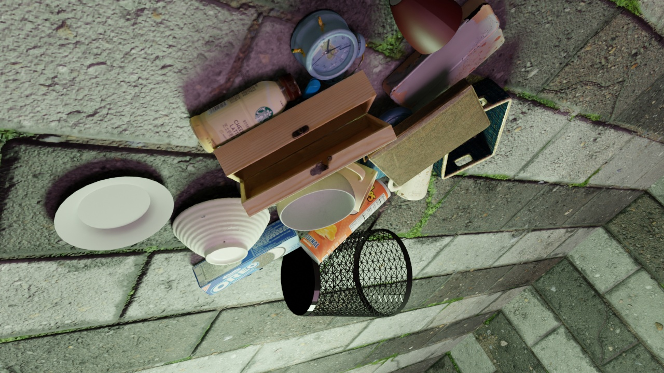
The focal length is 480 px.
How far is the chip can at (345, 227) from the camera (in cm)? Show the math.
Edge pixels: (306, 252), (384, 183)
True size across the line of sight ≈ 21.9 cm
Apparent size = √((384 - 306)² + (252 - 183)²) = 104 px
Distance = focal length × true size / apparent size = 480 × 21.9 / 104 = 101.1 cm
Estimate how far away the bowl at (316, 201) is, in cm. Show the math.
Edge pixels: (282, 223), (352, 187)
True size across the line of sight ≈ 13.3 cm
Apparent size = √((352 - 282)² + (223 - 187)²) = 79 px
Distance = focal length × true size / apparent size = 480 × 13.3 / 79 = 80.8 cm
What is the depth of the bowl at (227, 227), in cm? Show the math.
Edge pixels: (172, 223), (269, 222)
True size across the line of sight ≈ 17.4 cm
Apparent size = √((269 - 172)² + (223 - 222)²) = 97 px
Distance = focal length × true size / apparent size = 480 × 17.4 / 97 = 86.1 cm
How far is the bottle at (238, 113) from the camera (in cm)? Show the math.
Edge pixels: (197, 138), (296, 82)
True size across the line of sight ≈ 16.6 cm
Apparent size = √((296 - 197)² + (138 - 82)²) = 114 px
Distance = focal length × true size / apparent size = 480 × 16.6 / 114 = 69.9 cm
